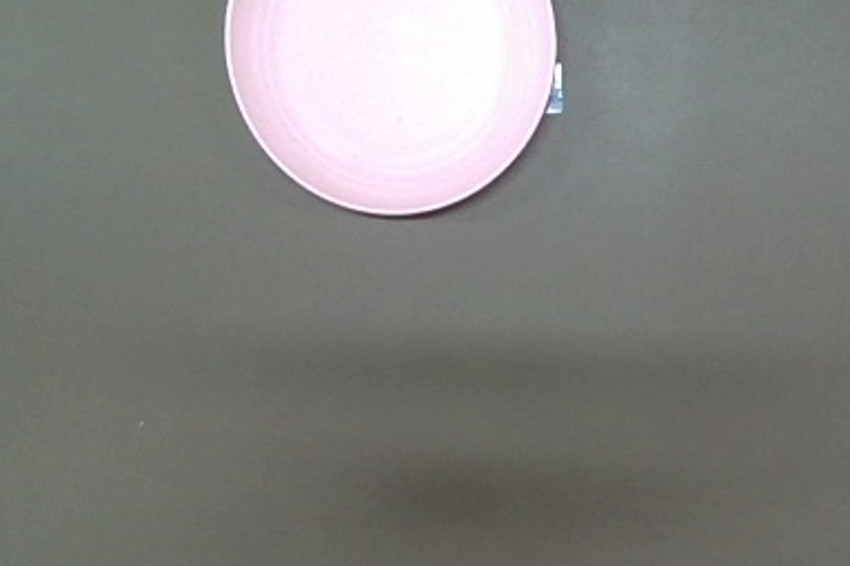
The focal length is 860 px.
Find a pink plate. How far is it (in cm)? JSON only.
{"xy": [391, 25], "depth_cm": 52.8}
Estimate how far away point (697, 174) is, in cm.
54.5
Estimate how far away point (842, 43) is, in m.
0.53
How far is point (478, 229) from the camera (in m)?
0.56
